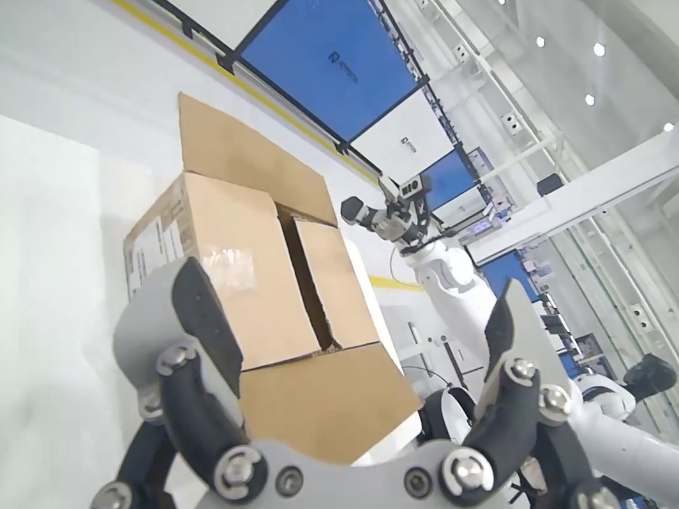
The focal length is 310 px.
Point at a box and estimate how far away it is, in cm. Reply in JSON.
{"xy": [321, 387], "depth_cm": 35.2}
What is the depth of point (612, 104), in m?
4.71
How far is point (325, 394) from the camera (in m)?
0.35
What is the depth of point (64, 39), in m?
1.22
